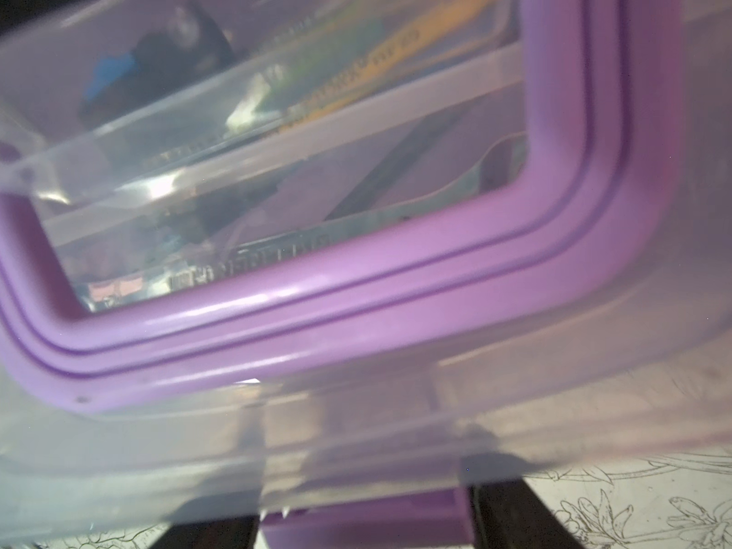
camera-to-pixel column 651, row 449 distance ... 16.1cm
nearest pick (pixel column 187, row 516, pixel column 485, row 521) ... pixel column 485, row 521
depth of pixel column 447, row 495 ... 6.9cm
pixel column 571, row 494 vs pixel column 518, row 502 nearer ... pixel column 518, row 502
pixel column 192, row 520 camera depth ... 6.0cm
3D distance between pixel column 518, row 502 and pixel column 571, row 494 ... 14.5cm
